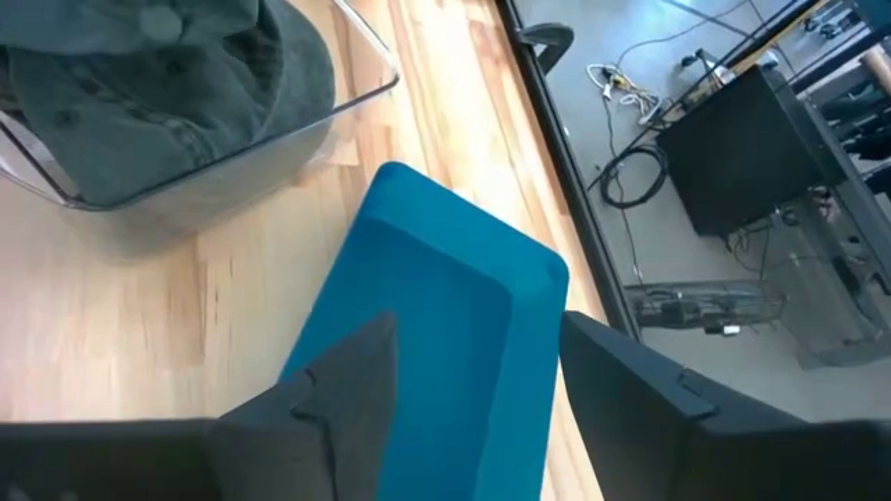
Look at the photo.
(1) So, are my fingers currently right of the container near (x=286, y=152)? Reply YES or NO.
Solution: YES
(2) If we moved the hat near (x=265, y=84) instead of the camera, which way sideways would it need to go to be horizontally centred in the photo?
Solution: right
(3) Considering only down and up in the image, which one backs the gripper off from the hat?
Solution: down
